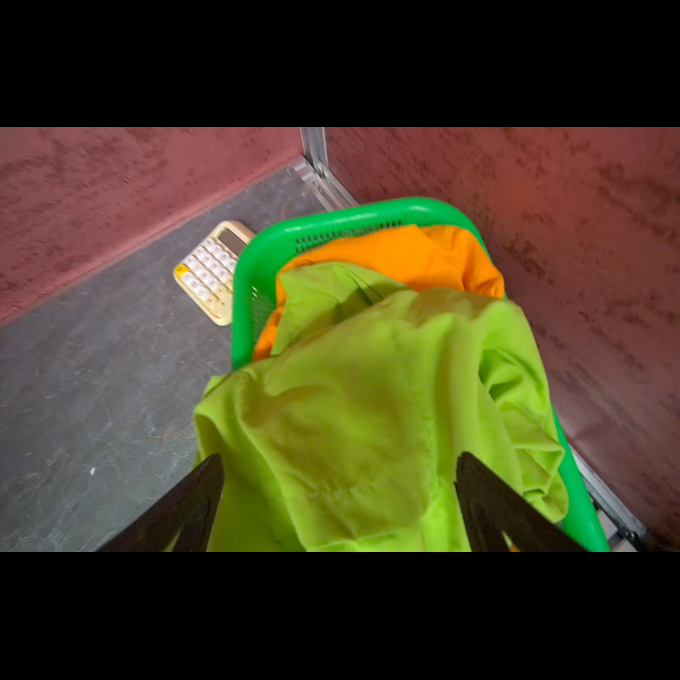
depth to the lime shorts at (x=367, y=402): 153 mm
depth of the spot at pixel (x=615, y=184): 157 mm
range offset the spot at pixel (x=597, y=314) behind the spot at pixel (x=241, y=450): 35 mm
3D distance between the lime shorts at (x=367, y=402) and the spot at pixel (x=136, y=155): 454 mm
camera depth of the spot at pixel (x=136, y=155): 340 mm
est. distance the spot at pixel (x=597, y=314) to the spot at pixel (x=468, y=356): 163 mm
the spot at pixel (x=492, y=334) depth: 155 mm
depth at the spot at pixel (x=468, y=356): 139 mm
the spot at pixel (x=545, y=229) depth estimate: 205 mm
